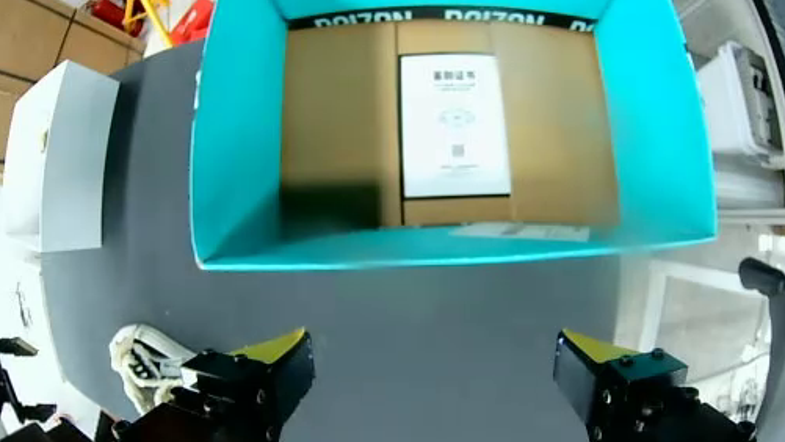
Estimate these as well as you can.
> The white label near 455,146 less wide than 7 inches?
Yep.
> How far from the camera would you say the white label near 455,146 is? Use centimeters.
34.7 centimeters.
